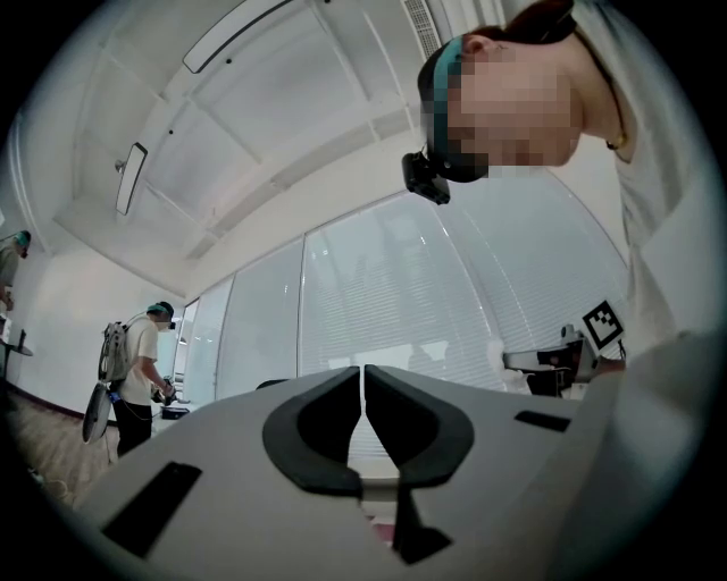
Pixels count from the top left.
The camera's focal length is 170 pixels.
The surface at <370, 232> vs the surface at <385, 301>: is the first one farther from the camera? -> yes
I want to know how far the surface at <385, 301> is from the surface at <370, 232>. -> 55.3 cm
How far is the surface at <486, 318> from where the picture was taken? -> 72.1 cm
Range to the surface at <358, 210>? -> 135.9 cm
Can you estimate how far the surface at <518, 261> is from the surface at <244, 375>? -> 202.3 cm
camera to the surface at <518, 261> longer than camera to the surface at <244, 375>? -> no
